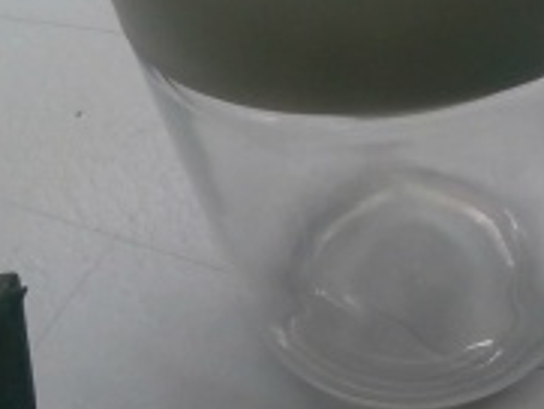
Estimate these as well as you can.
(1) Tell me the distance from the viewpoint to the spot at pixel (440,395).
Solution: approx. 14.6 cm
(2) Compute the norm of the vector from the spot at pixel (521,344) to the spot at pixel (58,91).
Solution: approx. 19.4 cm
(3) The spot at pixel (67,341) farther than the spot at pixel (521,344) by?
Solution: approx. 2.9 cm
